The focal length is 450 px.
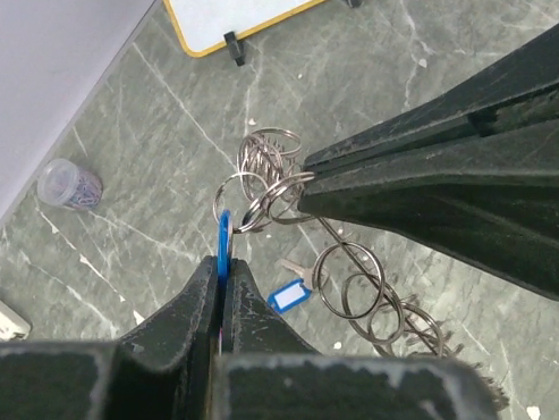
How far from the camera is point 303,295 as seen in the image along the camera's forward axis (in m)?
0.441

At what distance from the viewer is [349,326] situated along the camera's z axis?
1.384 feet

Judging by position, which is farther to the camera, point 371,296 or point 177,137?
point 177,137

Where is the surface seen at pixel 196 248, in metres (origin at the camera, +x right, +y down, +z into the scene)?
(-0.094, 0.043, 0.500)

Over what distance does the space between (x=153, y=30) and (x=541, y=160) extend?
0.636m

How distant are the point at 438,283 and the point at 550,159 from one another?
1.129 ft

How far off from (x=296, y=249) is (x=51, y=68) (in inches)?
16.89

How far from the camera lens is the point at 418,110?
0.351 ft

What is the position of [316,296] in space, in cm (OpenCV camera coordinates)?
(3.6, 8.5, 44.0)

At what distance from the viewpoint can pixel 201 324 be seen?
0.087m

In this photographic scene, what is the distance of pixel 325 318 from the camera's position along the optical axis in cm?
43.1

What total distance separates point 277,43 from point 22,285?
0.461 m

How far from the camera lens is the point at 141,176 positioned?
1.823ft

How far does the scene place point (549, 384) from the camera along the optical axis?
360 millimetres

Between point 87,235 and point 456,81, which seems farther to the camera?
point 87,235

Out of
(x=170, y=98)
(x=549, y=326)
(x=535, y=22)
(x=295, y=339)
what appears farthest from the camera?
(x=170, y=98)

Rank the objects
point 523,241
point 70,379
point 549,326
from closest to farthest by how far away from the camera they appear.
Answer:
point 70,379, point 523,241, point 549,326

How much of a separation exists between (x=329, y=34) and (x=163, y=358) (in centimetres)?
51.3

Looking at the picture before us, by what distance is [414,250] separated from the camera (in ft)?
1.385

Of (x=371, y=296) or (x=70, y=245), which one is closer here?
(x=371, y=296)

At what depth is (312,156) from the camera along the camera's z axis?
12.4cm

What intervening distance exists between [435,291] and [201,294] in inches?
13.59

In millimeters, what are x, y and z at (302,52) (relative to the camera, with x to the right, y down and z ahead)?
(26, -185, 528)
